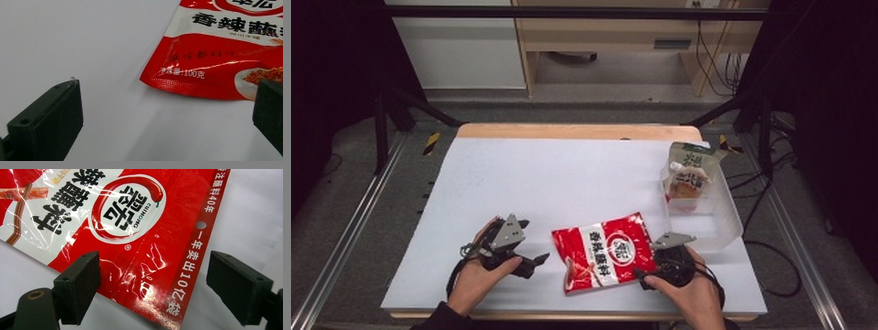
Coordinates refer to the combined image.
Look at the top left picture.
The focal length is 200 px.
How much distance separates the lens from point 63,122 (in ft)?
0.26

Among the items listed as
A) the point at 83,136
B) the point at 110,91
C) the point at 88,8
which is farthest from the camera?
the point at 88,8

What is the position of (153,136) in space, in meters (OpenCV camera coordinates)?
(0.009, 0.043, 0.151)

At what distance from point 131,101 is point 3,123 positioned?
11.5cm

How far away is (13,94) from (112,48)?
4.18 inches

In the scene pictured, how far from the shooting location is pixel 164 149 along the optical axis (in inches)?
5.68

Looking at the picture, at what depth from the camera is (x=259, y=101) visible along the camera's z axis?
89 mm

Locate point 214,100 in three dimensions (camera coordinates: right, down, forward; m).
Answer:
(0.060, 0.016, 0.161)

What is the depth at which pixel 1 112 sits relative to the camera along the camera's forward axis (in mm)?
182

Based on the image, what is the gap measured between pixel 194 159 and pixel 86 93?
4.19 inches

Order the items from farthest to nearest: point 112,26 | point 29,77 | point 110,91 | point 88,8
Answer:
point 88,8, point 112,26, point 29,77, point 110,91

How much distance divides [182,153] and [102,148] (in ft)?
0.19

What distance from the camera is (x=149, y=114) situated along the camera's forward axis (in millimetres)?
162

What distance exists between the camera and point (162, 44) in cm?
19.5

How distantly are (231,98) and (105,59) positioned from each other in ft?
0.41

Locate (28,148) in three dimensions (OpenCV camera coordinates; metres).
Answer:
(-0.035, 0.021, 0.062)

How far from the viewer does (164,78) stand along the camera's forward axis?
0.17 m

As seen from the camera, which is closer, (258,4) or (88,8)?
(258,4)

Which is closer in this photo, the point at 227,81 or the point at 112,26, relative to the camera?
the point at 227,81

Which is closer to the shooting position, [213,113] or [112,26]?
[213,113]

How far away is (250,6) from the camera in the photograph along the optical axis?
0.695ft

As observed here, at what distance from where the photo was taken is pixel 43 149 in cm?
6.6

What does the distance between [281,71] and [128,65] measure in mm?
126
